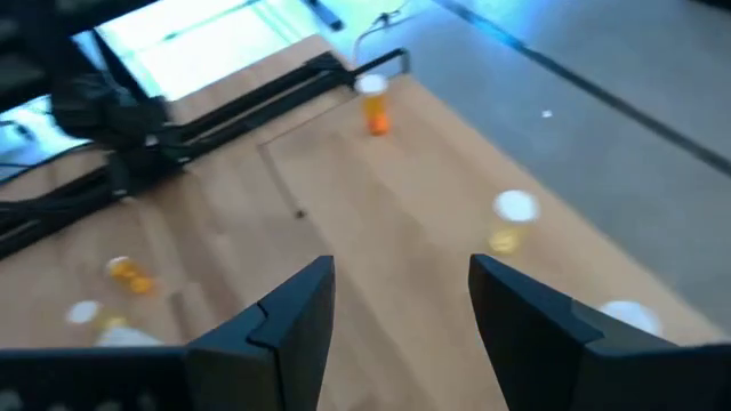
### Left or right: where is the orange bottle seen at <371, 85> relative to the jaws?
left

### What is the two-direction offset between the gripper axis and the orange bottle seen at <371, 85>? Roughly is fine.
left: 1cm, then up: 4cm

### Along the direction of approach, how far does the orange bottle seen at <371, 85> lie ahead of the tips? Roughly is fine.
about 28cm

